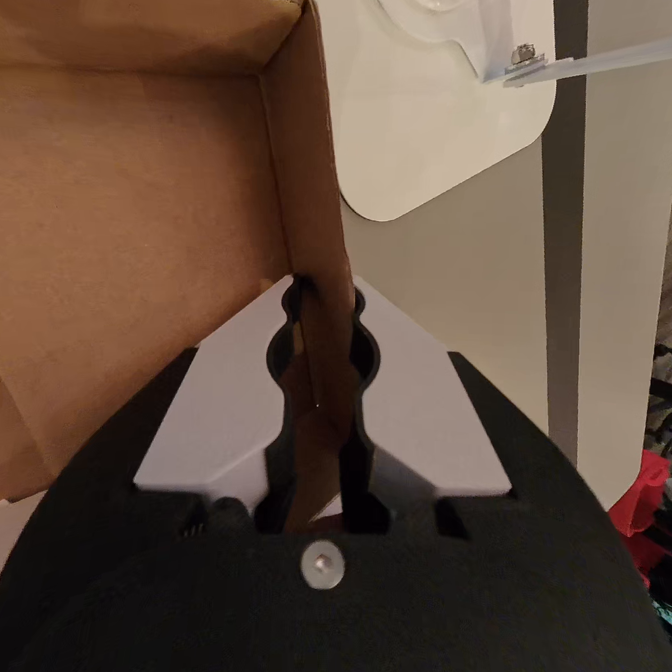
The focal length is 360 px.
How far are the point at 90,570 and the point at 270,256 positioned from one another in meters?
0.109

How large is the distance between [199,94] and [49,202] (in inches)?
2.12

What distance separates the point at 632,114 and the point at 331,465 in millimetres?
347

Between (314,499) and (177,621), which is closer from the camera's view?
(177,621)

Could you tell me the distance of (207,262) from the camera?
0.124 metres

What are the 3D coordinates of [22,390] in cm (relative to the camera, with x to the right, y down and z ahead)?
(-9.3, 1.6, 10.4)

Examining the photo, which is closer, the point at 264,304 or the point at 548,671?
the point at 548,671

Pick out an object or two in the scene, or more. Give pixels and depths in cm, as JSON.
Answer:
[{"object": "lid", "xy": [76, 164], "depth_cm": 9.3}]

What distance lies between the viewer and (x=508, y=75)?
0.184m

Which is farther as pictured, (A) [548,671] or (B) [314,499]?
(B) [314,499]

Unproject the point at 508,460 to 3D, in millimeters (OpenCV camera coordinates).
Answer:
(32, 23, 71)

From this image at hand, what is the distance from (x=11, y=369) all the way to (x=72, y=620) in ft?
0.282

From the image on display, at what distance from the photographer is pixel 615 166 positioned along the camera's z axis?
0.956 ft

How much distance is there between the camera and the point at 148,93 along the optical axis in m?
0.097

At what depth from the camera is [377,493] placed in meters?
0.076

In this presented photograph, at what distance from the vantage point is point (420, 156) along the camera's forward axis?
0.644 ft

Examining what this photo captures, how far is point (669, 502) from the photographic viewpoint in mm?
2846

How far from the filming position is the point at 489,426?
0.077 meters
